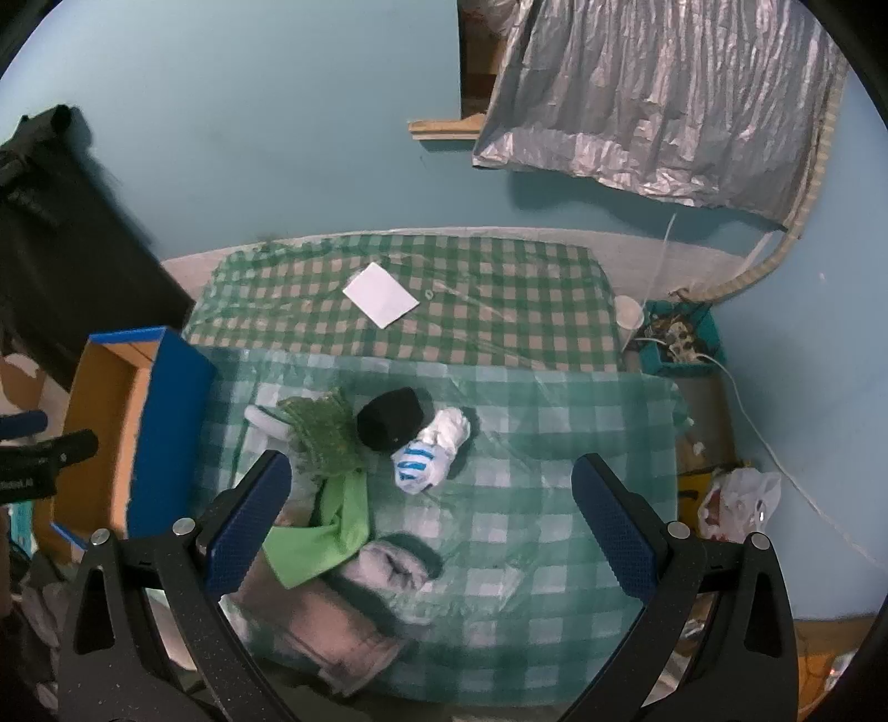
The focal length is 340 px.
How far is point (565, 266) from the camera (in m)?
0.83
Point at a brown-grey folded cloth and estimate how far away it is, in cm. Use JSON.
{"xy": [328, 628], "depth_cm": 23.0}
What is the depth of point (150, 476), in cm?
26.8
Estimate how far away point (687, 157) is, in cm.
46.1
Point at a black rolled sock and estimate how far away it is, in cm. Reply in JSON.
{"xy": [389, 420], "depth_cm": 32.3}
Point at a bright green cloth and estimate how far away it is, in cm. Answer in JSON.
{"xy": [325, 534], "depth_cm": 29.2}
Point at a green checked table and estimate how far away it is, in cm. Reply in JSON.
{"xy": [555, 422], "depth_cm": 35.4}
